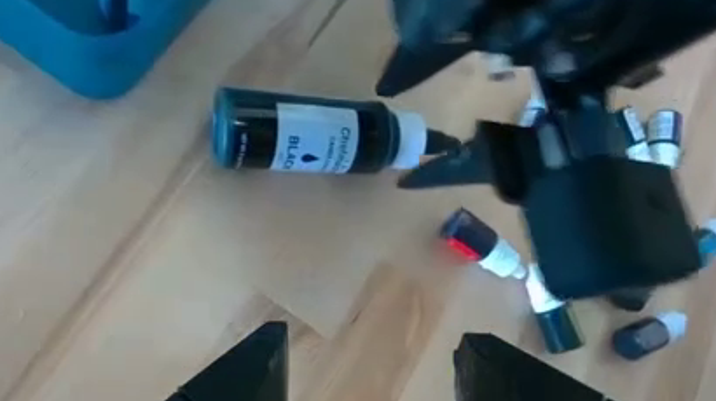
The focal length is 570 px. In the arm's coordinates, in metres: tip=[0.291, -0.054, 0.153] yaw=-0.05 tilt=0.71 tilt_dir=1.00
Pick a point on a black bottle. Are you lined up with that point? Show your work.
Black bottle: at (306, 138)
Spot straight below the gripper: (217, 375)
Offset right in the image: about 0.025 m
Offset up in the image: about 0.097 m
Image right, in the arm's axes = (cos(yaw), sin(yaw)) = (cos(-0.05), sin(-0.05)) = (0.999, -0.050)
Image up, in the arm's axes = (-sin(yaw), cos(yaw)) = (0.050, 0.999)
Move = offset right * image right + offset up * image up = 0.025 * (0.999, -0.050) + 0.097 * (0.050, 0.999) = (0.030, 0.096) m
New position = tip + move = (0.291, -0.054) + (0.030, 0.096) = (0.321, 0.042) m
Length of the move = sqrt(0.030^2 + 0.096^2) = 0.101 m
Lined up (within 0.02 m)? 0.101 >= 0.02, so no
